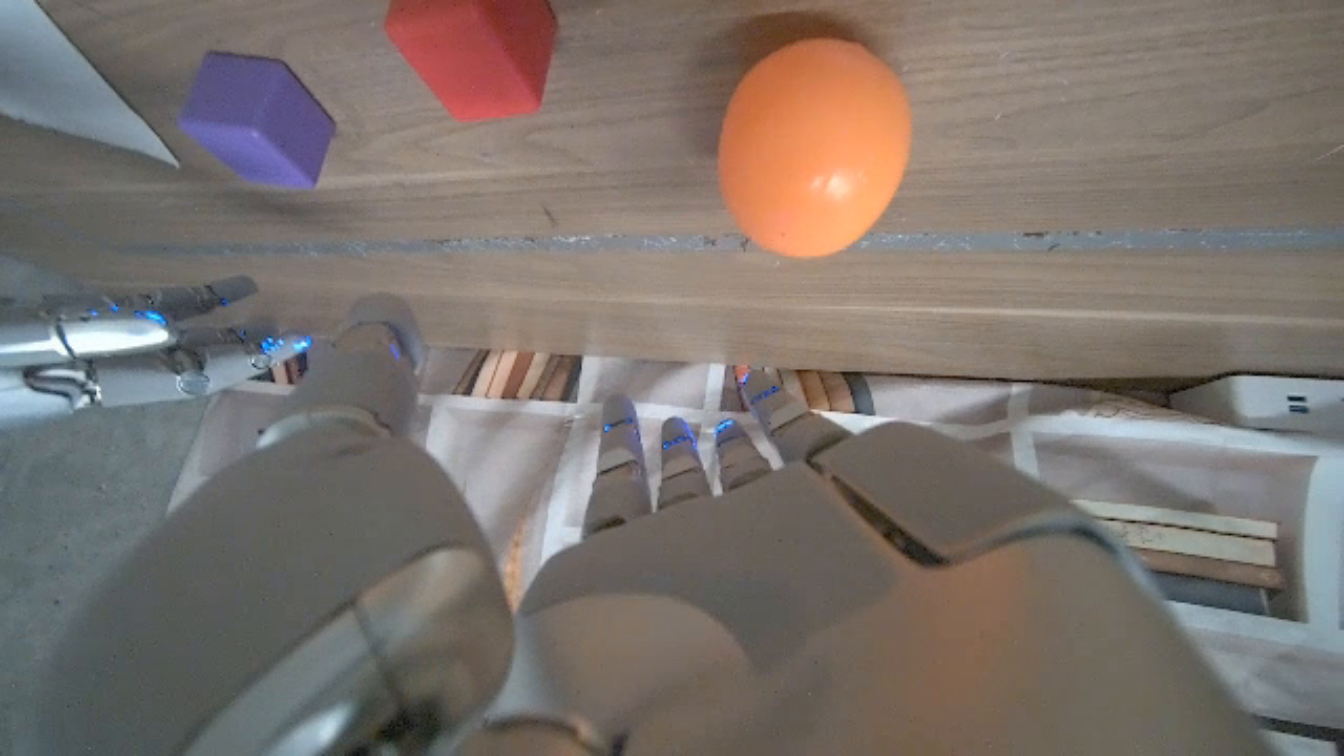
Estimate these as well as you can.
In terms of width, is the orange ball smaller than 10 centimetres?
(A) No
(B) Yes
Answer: (B) Yes
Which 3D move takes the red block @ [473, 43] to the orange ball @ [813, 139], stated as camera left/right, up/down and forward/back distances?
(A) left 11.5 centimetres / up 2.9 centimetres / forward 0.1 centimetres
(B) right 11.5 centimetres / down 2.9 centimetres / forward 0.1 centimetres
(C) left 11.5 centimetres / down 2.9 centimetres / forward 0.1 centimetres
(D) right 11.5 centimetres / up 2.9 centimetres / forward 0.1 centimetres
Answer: (B) right 11.5 centimetres / down 2.9 centimetres / forward 0.1 centimetres
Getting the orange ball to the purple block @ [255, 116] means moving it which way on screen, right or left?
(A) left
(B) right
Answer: (A) left
